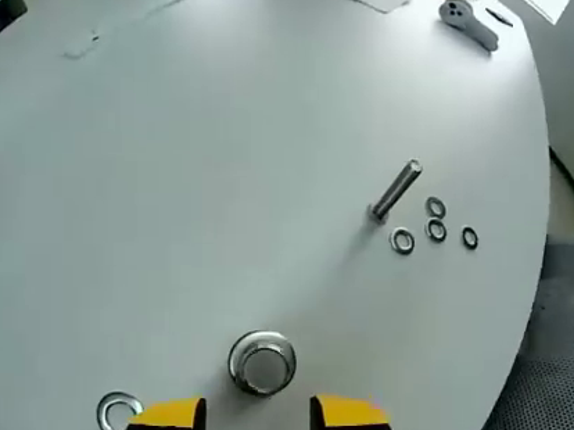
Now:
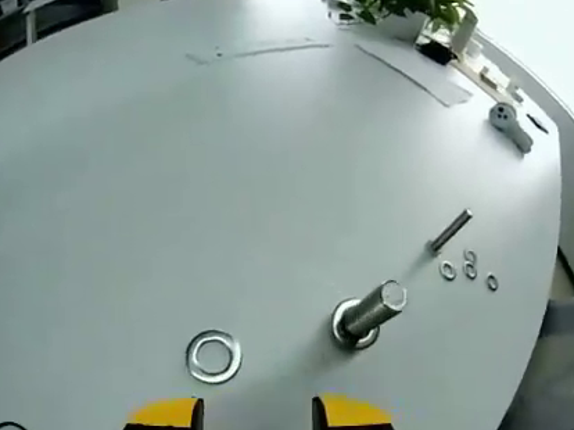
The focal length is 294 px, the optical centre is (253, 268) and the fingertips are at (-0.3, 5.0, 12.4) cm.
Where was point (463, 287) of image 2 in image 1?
[429, 254]
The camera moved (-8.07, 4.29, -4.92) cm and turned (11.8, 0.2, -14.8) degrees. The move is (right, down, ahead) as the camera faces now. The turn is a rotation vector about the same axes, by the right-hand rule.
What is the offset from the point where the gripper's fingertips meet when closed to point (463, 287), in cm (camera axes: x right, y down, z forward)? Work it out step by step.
Match in image 1: (429, 254)
Lens distortion: noticeable, but triangulation still works here
With the camera's turn undone = (429, 254) rotated by (-11.8, -0.2, 14.8) degrees = (422, 361)
Shift in y = 361 − 287 = 74 px
Pixels from centre = 361 − 268 = 93 px
Depth = (focal length × move down − pixels from centre × move ahead) / shift = (294 × 4.29 − 93 × (-4.92)) / 74 = (1261.26 − (-457.56)) / 74 = 1718.82 / 74 = 23.2 cm
Right of the camera ≈ 20.5 cm
Down from the camera ≈ 1.9 cm
From the fingertips = (right, down, depth) − fingertips = (20.5, 1.9, 23.2) − (-0.3, 5.0, 12.4) = (20.8, -3.1, 10.8) cm
Between the fingers? no
